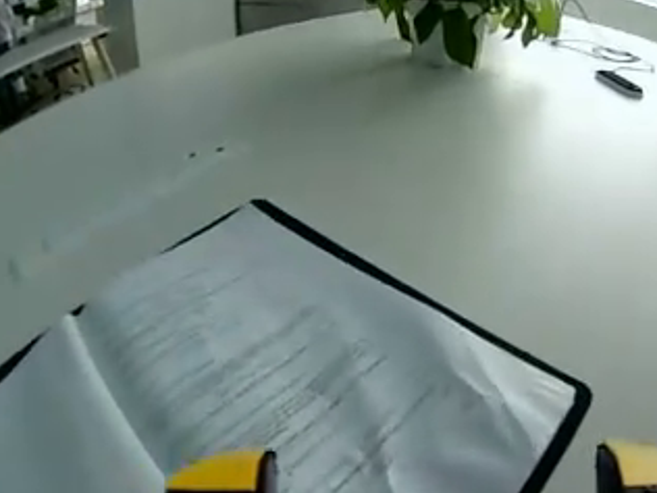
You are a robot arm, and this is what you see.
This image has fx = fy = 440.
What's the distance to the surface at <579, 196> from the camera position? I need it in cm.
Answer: 38.0 centimeters
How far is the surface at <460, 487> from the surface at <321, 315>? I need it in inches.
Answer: 5.5 inches
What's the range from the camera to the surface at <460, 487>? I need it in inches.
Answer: 7.0 inches
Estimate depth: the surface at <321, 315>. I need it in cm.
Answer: 28.1 centimeters
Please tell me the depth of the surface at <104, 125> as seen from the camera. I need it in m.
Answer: 0.632 meters
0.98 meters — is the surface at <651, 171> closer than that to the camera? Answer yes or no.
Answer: yes
